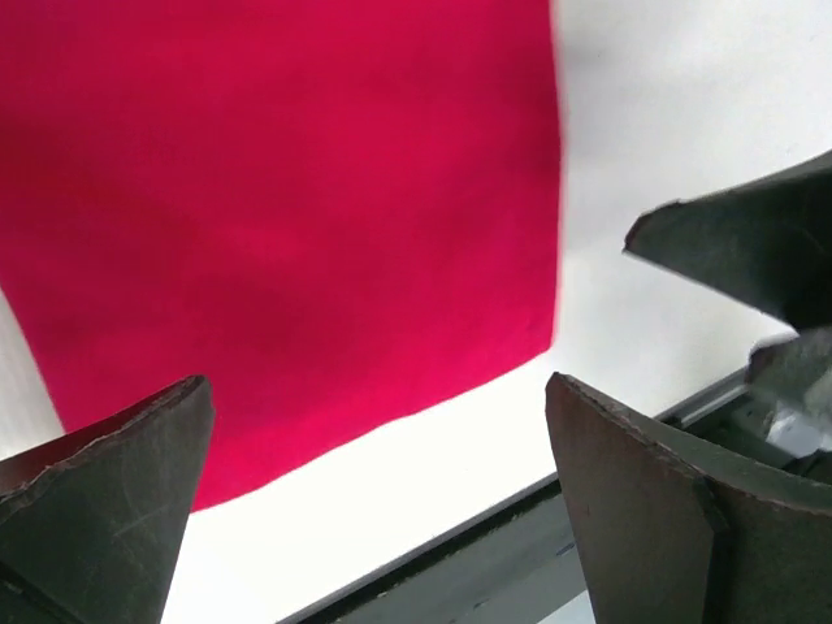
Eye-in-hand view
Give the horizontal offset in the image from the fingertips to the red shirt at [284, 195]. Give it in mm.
From here, 36mm left.
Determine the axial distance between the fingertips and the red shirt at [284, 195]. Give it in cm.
It's 8.5cm.
